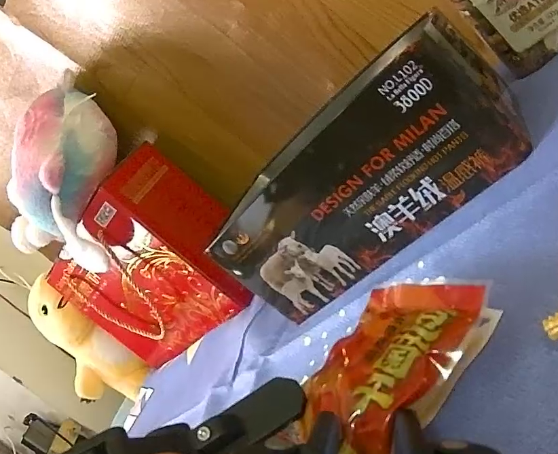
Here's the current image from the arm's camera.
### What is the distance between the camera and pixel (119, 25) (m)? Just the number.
0.508

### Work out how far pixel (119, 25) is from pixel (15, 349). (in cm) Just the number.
59.1

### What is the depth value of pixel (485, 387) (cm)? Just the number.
15.7

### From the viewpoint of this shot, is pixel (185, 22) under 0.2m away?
no

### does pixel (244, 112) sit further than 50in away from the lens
no

